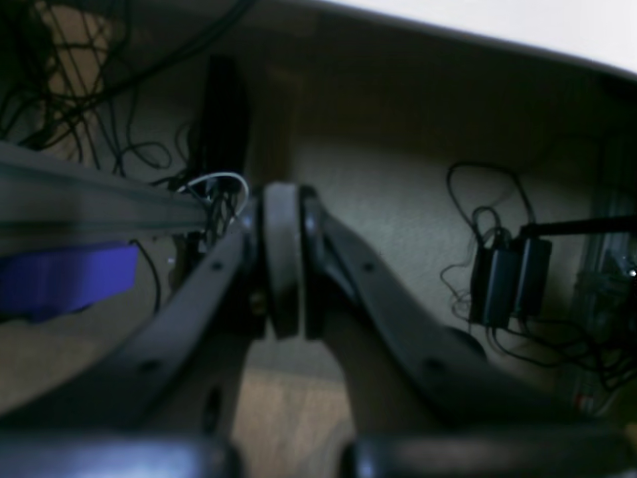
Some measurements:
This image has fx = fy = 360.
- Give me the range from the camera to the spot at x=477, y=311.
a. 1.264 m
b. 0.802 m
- b
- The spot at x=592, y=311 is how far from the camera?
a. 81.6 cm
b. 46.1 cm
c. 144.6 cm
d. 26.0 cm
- a
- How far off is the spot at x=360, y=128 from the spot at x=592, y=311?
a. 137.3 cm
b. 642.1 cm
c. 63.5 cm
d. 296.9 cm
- c
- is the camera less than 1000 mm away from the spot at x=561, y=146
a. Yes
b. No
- a
